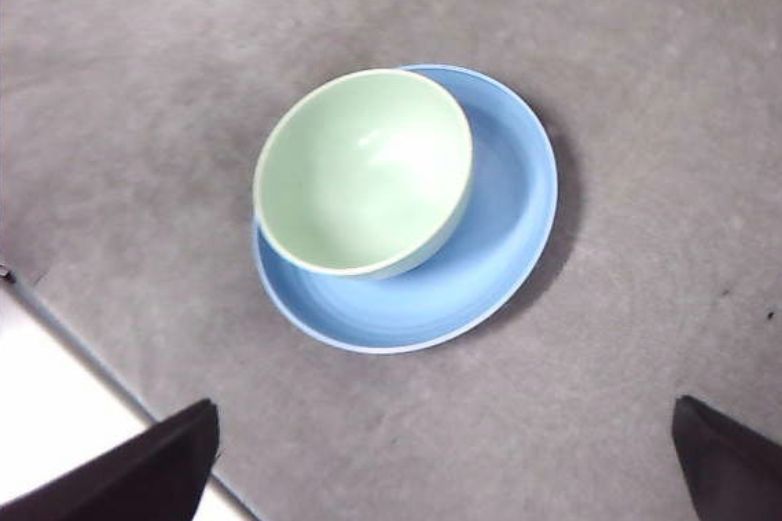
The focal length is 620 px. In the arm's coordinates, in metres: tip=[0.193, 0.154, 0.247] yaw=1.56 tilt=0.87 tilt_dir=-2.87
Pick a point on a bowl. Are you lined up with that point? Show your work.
Bowl: at (362, 168)
Going straight down, the gripper lands at: (581, 512)
Offset right in the picture ≈ -0.122 m
Offset up in the picture ≈ 0.216 m
Picture right, in the arm's axes = (cos(yaw), sin(yaw)) = (cos(1.56), sin(1.56)) = (0.011, 1.000)
Picture up, in the arm's axes = (-sin(yaw), cos(yaw)) = (-1.000, 0.011)
Move = offset right × picture right + offset up × picture up = -0.122 × (0.011, 1.000) + 0.216 × (-1.000, 0.011) = (-0.217, -0.120) m
Target = tip + move = (0.193, 0.154) + (-0.217, -0.120) = (-0.024, 0.034) m
Length of the move = √((-0.217)² + (-0.120)²) = 0.248 m
Lined up (within 0.02 m)? 0.248 ≥ 0.02, so no
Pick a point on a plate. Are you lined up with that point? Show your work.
Plate: at (511, 223)
Going straight down, the gripper lands at: (581, 512)
Offset right in the picture ≈ -0.025 m
Offset up in the picture ≈ 0.165 m
Picture right, in the arm's axes = (cos(yaw), sin(yaw)) = (cos(1.56), sin(1.56)) = (0.011, 1.000)
Picture up, in the arm's axes = (-sin(yaw), cos(yaw)) = (-1.000, 0.011)
Move = offset right × picture right + offset up × picture up = -0.025 × (0.011, 1.000) + 0.165 × (-1.000, 0.011) = (-0.165, -0.023) m
Target = tip + move = (0.193, 0.154) + (-0.165, -0.023) = (0.028, 0.131) m
Length of the move = √((-0.165)² + (-0.023)²) = 0.167 m
Lined up (within 0.02 m)? 0.167 ≥ 0.02, so no
